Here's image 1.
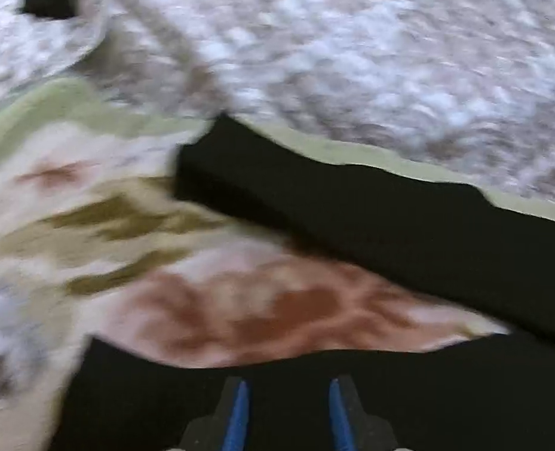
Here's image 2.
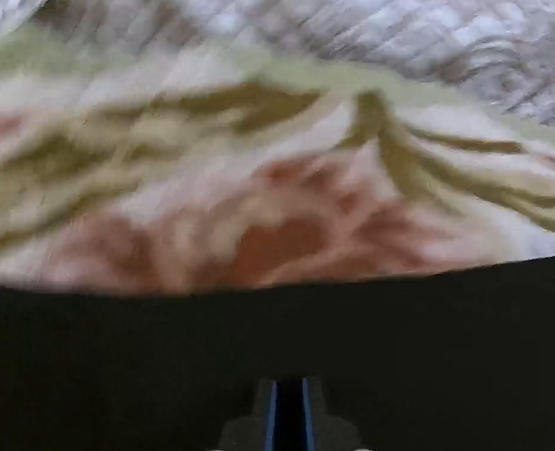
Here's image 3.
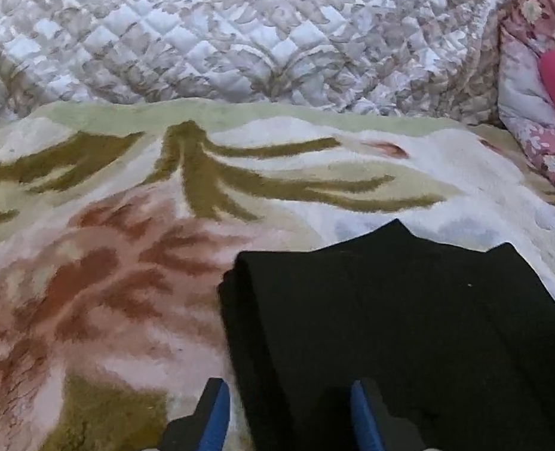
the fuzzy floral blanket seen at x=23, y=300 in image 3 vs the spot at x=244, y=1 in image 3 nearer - The fuzzy floral blanket seen at x=23, y=300 in image 3.
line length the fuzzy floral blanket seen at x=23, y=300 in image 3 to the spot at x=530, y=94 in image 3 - 67.1 cm.
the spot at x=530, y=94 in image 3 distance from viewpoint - 46.1 cm.
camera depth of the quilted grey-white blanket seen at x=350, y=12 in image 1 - 39.3 cm.
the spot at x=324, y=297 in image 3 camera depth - 16.7 cm.
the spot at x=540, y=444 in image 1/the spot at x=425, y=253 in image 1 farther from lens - The spot at x=425, y=253 in image 1.
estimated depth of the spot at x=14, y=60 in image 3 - 30.8 cm.
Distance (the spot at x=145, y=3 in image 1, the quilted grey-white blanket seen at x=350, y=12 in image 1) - 24.3 cm.
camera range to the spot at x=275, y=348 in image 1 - 19.8 cm.
